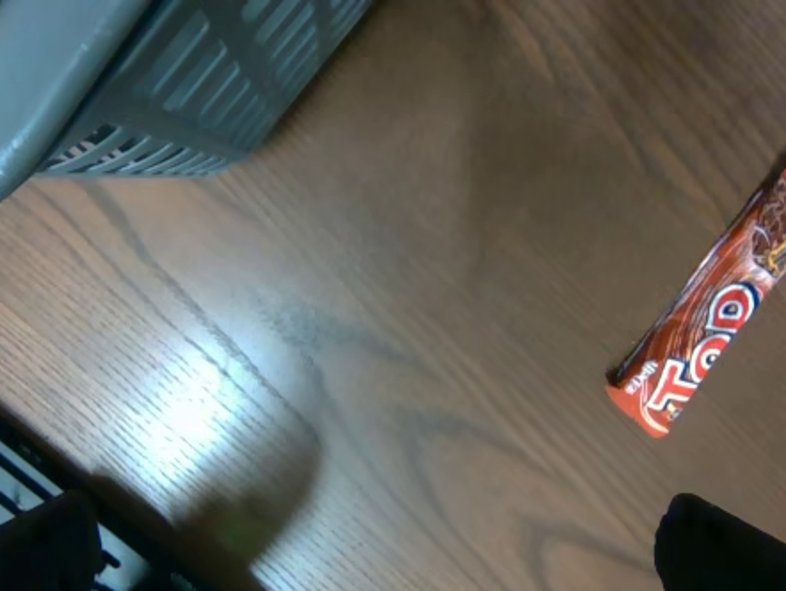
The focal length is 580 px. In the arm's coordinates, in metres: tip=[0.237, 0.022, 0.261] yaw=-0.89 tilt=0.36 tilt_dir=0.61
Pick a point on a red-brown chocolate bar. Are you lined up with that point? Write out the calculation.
Red-brown chocolate bar: pixel (781, 221)
Spot straight below the gripper: (363, 331)
Offset right in the image ~ 0.255 m
Offset up in the image ~ 0.072 m
Image right, in the arm's axes = (cos(yaw), sin(yaw)) = (cos(-0.89), sin(-0.89)) = (0.629, -0.777)
Image up, in the arm's axes = (-sin(yaw), cos(yaw)) = (0.777, 0.629)
Move = offset right * image right + offset up * image up = 0.255 * (0.629, -0.777) + 0.072 * (0.777, 0.629) = (0.216, -0.153) m
Target = tip + move = (0.237, 0.022) + (0.216, -0.153) = (0.453, -0.131) m
Length of the move = sqrt(0.216**2 + (-0.153)**2) = 0.265 m
Lined up (within 0.02 m)? 0.265 >= 0.02, so no
